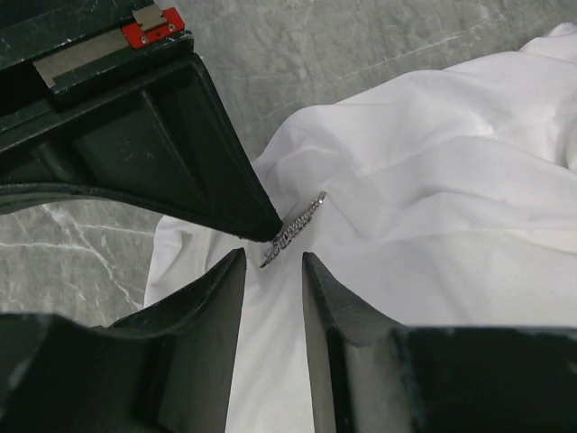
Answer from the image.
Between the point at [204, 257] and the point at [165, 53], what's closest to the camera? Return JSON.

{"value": "point at [165, 53]"}

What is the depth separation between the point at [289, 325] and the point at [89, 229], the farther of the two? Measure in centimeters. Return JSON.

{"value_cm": 5.7}

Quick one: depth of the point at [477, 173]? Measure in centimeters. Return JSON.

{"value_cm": 22.7}

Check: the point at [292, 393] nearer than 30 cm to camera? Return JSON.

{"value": true}

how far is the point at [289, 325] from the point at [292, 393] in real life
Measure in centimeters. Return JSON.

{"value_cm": 4.6}

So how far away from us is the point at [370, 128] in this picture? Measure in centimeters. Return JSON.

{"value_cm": 25.3}

